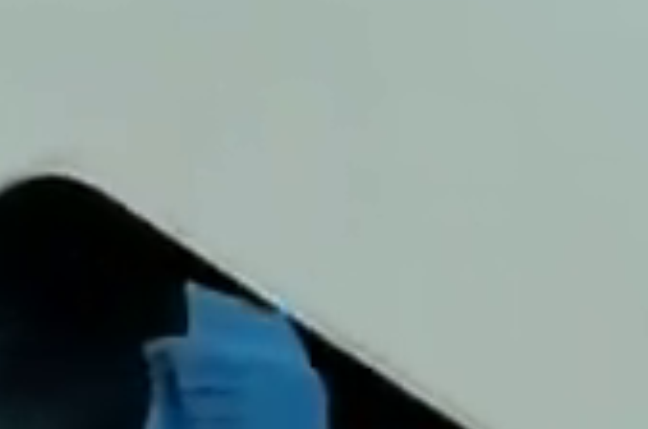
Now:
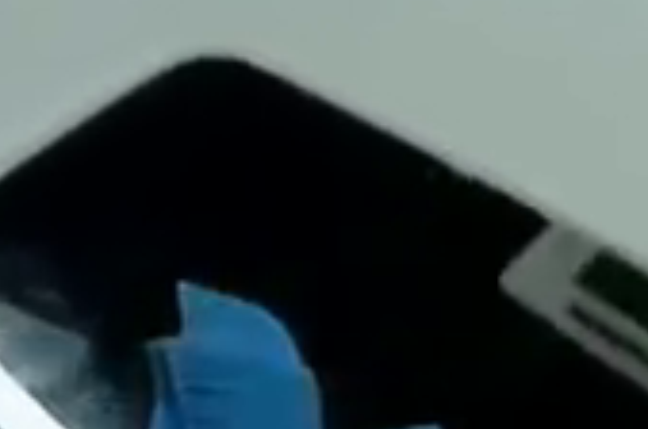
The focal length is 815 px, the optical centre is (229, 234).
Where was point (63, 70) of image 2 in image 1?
out of view
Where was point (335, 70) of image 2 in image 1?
[230, 178]
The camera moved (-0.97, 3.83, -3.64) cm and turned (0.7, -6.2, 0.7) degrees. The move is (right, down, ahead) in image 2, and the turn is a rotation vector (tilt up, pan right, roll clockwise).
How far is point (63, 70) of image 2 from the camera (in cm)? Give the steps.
In image 1: out of view, so can't triangulate
Depth by eye ≈ 25.0 cm
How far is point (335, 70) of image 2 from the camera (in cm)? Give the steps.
In image 1: (230, 178)
Lens distortion: small
With the camera's turn undone = (230, 178) rotated by (-0.7, 6.2, -0.7) degrees = (318, 187)
Shift in y = 187 - 70 = 117 px
Pixels from centre = 187 - 234 = -47 px
Depth = (focal length × move down - pixels from centre × move ahead) / shift = (815 × 3.83 - (-47) × (-3.64)) / 117 = (3121.45 - 171.08) / 117 = 2950.37 / 117 = 25.2 cm
